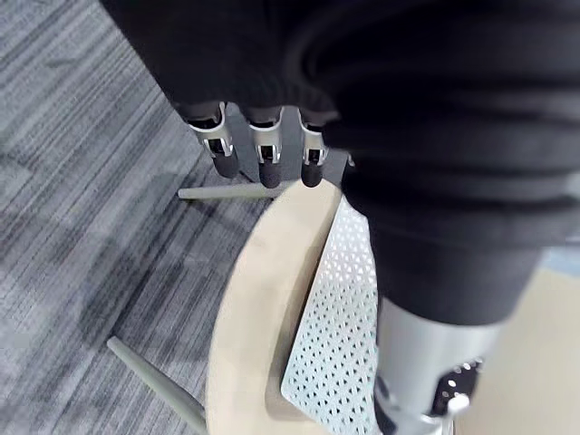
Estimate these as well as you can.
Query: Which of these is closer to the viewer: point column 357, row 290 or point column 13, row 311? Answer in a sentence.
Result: Of point column 13, row 311 and point column 357, row 290, the one nearer the lens is point column 357, row 290.
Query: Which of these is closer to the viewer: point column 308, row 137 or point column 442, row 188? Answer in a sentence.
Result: Of point column 442, row 188 and point column 308, row 137, the one nearer the lens is point column 442, row 188.
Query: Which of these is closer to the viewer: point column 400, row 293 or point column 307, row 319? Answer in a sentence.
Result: Of point column 307, row 319 and point column 400, row 293, the one nearer the lens is point column 400, row 293.
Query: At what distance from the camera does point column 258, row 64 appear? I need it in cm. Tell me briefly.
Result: Point column 258, row 64 sits 6.7 cm from the camera.
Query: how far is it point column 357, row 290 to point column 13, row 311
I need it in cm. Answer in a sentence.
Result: Taking depth into account, point column 357, row 290 and point column 13, row 311 are 56.4 cm apart.
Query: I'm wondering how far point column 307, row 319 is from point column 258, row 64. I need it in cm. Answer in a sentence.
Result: Point column 258, row 64 and point column 307, row 319 sit about 31.6 cm from each other.
